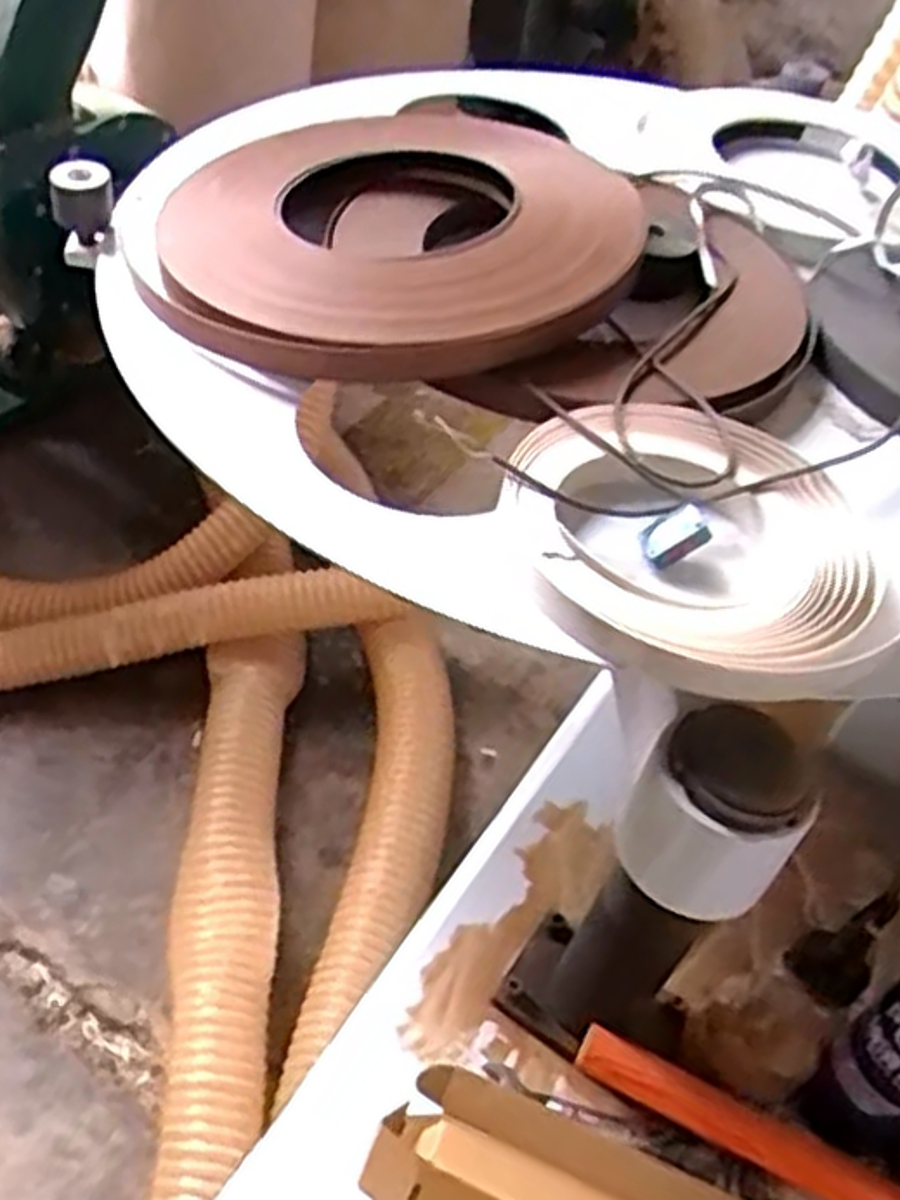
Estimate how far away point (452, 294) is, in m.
0.694
